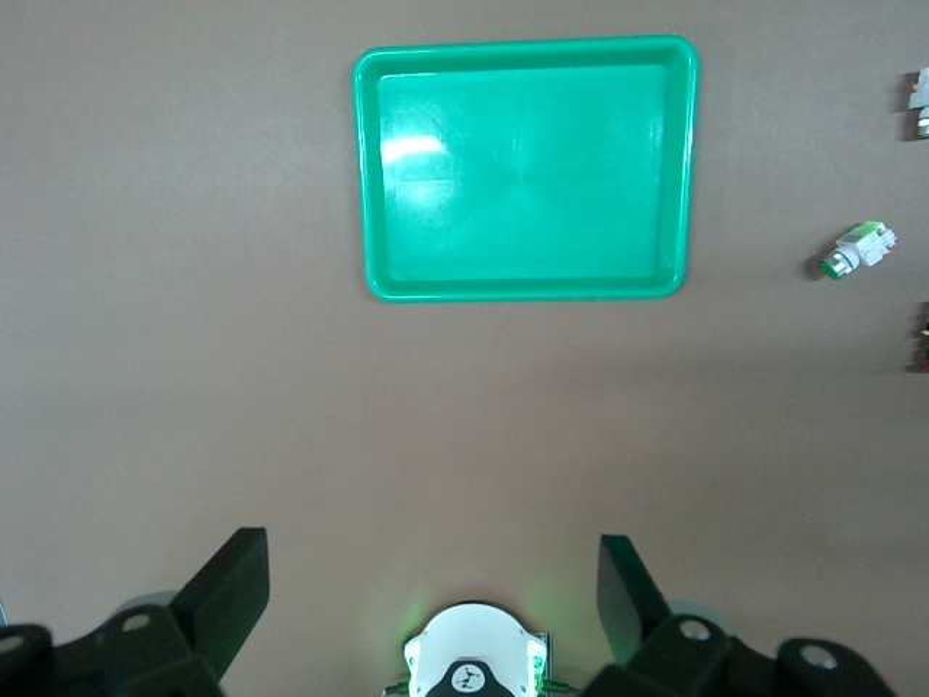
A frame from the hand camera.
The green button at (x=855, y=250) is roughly 1.6 inches across.
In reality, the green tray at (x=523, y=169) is 13.3 inches wide.
